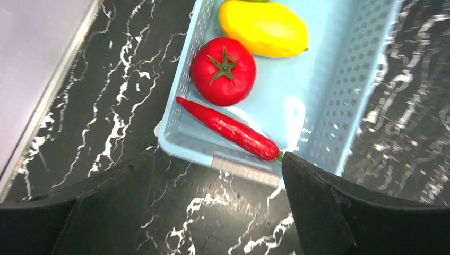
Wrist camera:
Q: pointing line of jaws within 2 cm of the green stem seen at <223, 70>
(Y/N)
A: N
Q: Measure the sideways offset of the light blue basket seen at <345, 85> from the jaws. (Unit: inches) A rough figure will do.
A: right 6 in
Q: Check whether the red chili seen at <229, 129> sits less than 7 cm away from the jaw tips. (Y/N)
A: N
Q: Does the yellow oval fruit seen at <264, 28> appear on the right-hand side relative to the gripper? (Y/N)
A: Y
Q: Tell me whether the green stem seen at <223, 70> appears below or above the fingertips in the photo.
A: above
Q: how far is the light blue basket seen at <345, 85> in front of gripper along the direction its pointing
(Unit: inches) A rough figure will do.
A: roughly 6 in
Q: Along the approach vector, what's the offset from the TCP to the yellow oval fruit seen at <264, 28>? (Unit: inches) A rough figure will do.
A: roughly 8 in
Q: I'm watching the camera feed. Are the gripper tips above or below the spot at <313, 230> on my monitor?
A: above
